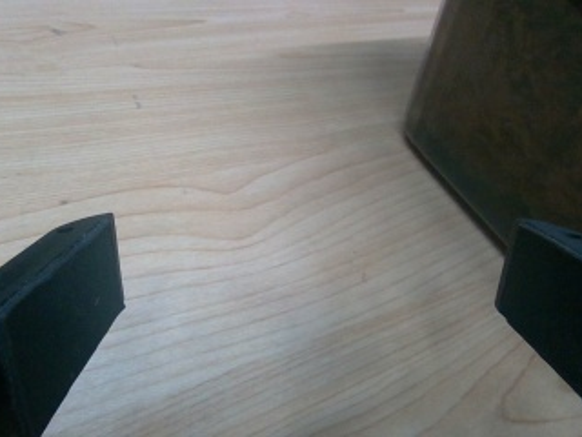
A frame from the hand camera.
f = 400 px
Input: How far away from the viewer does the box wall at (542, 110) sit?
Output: 150 mm
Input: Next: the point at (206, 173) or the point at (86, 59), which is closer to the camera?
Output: the point at (206, 173)
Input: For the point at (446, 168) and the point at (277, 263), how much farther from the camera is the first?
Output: 42 mm
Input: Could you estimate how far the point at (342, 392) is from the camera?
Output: 128 mm
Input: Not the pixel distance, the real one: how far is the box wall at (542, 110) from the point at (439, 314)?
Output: 85 mm
